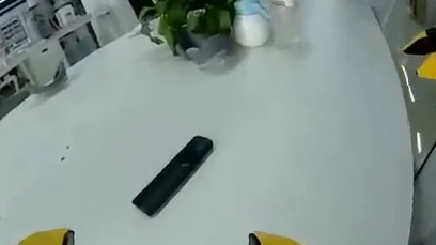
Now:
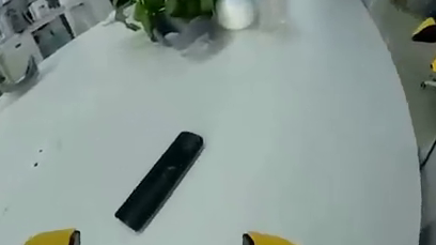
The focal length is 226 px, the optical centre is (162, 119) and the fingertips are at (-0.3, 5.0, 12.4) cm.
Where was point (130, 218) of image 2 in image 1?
[146, 205]
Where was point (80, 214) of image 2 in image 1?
[94, 207]
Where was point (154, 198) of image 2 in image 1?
[168, 189]
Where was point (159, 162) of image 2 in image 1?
[174, 160]
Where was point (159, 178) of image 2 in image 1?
[173, 173]
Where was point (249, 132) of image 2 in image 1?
[255, 139]
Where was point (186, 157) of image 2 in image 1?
[197, 157]
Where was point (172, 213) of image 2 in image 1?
[182, 203]
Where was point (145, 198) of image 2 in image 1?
[160, 189]
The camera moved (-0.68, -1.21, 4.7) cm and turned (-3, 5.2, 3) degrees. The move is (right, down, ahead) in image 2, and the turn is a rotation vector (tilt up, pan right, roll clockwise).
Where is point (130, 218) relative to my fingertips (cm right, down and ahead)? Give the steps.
Same point in image 1: (146, 205)
Lens distortion: too large to triangulate
Depth by eye ≈ 24.5 cm
Right of the camera ≈ -3.7 cm
Down from the camera ≈ 11.6 cm
Offset = (right, down, depth) − fingertips = (-3.7, 11.6, 24.5) − (-0.3, 5.0, 12.4) = (-3.4, 6.6, 12.1) cm
Between the fingers? no
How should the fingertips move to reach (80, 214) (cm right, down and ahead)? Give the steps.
Same point in image 1: (94, 207)
Lens distortion: too large to triangulate
Depth by eye ≈ 27.6 cm
Right of the camera ≈ -11.3 cm
Down from the camera ≈ 13.0 cm
Offset = (right, down, depth) − fingertips = (-11.3, 13.0, 27.6) − (-0.3, 5.0, 12.4) = (-11.0, 8.0, 15.2) cm
Between the fingers? no
